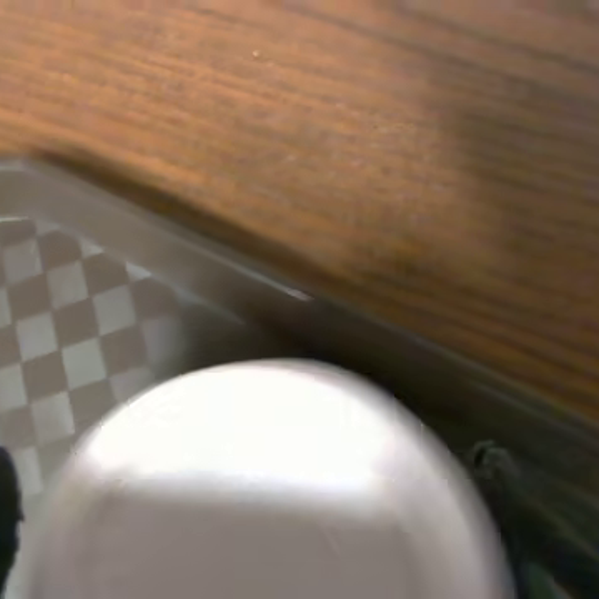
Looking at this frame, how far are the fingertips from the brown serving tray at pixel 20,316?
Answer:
10.0 centimetres
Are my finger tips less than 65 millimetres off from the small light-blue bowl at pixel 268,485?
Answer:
yes
